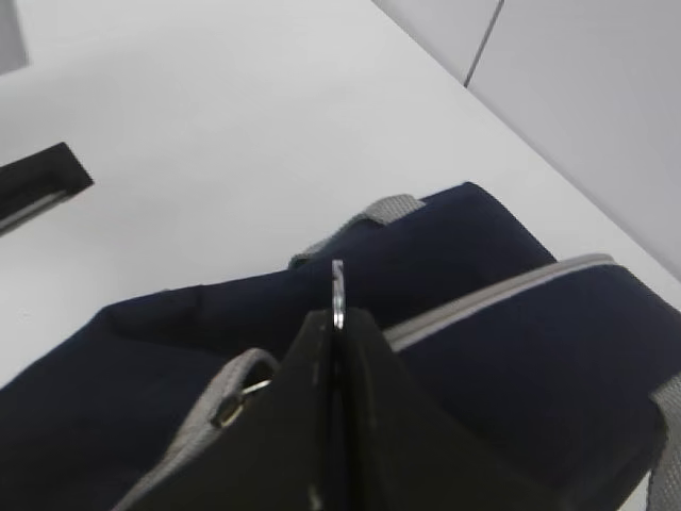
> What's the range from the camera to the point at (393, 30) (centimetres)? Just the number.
62.7
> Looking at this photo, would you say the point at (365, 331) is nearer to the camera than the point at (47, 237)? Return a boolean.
True
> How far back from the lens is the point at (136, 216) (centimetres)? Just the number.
43.3
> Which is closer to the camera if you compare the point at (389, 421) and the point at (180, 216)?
point at (389, 421)
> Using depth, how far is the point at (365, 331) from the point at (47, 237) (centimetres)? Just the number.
38.6
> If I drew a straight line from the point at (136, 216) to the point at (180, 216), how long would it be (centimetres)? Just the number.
3.4
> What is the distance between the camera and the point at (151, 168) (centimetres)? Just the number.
46.4
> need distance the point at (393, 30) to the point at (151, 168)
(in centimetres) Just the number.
33.7
